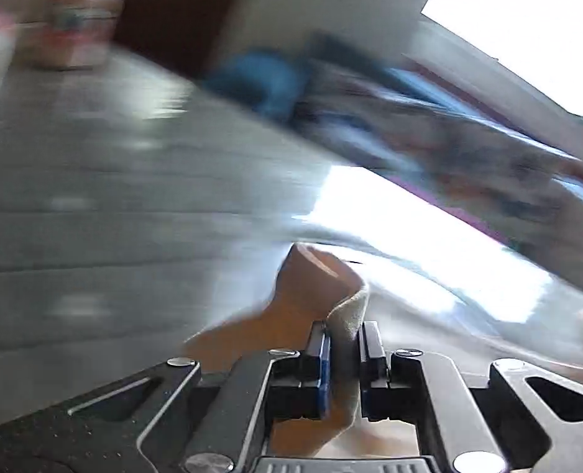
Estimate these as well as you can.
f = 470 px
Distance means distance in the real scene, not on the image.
Question: Pixel (x=473, y=247) to pixel (x=475, y=95), how far?
Answer: 1.985 m.

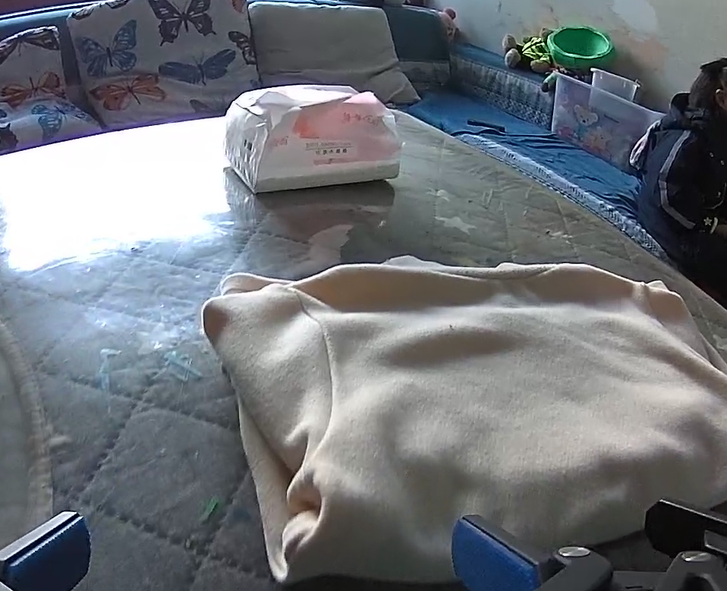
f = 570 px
Question: Pixel (x=84, y=46) to pixel (x=313, y=81), how far?
Answer: 0.779 m.

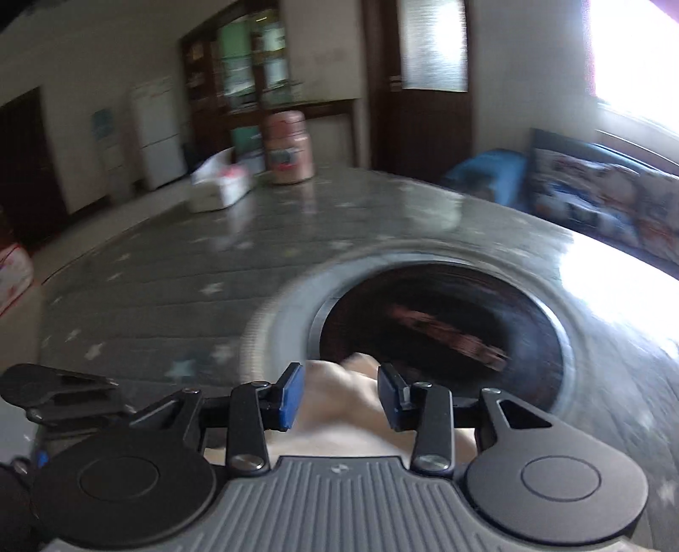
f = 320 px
Question: Pixel (x=122, y=359) to pixel (x=599, y=184), how far?
Answer: 1.815 m.

